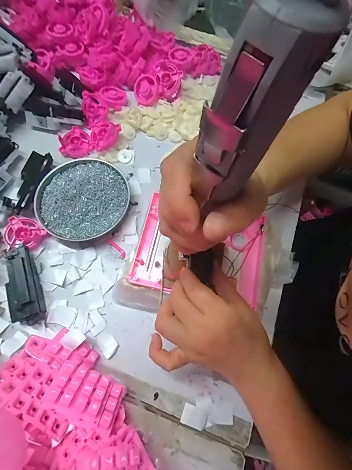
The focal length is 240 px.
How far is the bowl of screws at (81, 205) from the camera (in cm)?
36.9
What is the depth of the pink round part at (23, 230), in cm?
35.0
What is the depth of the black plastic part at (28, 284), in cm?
31.9
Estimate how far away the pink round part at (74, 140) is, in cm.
40.8
